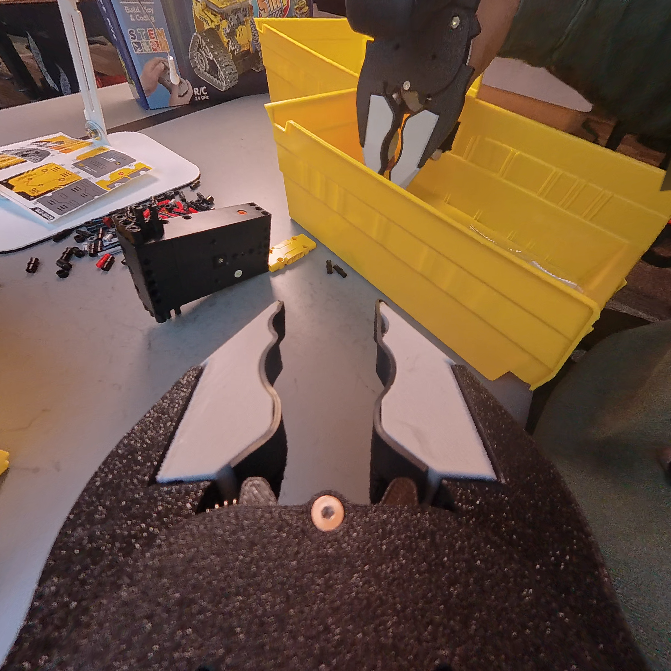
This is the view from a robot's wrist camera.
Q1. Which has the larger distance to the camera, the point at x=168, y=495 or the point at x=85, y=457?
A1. the point at x=85, y=457

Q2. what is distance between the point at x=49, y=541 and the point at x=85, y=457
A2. 40 millimeters

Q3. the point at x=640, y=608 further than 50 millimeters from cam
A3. yes

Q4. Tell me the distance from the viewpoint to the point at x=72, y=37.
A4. 276 millimeters

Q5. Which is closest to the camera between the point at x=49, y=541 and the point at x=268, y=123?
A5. the point at x=49, y=541

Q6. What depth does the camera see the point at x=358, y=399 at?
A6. 204 millimeters

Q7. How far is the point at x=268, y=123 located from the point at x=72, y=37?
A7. 243 millimeters

